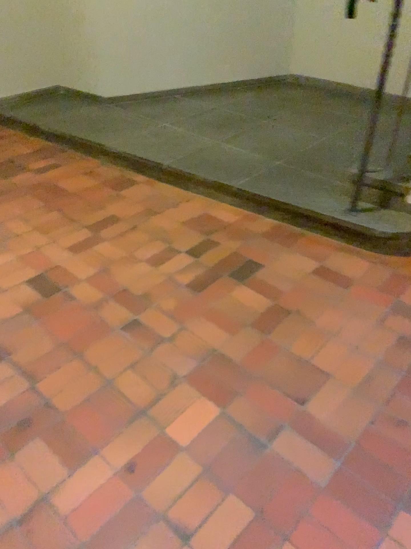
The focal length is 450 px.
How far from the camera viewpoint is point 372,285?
2205 millimetres

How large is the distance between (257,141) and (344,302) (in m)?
1.64

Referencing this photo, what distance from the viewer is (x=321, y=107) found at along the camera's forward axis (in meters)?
3.98

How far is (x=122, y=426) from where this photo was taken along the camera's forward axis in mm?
1579

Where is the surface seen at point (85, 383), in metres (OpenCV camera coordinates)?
(-0.45, 0.44, 1.73)

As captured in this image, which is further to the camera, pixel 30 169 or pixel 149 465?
pixel 30 169

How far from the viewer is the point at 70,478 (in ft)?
4.70

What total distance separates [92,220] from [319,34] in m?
2.92

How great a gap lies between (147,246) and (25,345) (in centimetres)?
86

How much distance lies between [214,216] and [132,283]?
2.51 feet

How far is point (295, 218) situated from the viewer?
8.69ft

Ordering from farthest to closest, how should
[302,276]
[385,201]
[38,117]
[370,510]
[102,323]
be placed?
[38,117] → [385,201] → [302,276] → [102,323] → [370,510]

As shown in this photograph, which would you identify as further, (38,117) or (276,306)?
(38,117)

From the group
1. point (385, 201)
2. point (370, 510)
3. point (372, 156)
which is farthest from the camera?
point (372, 156)

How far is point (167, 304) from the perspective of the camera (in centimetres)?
211

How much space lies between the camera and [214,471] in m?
1.45

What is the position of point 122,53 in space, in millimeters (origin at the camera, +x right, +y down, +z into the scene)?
(-707, -1836, 3879)

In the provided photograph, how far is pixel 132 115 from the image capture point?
12.4 ft

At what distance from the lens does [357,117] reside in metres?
3.76

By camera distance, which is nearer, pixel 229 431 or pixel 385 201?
pixel 229 431

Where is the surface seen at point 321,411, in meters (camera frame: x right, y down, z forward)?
(0.42, 0.51, 1.63)

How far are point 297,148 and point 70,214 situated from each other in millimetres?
1630

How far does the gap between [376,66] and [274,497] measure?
12.5 feet
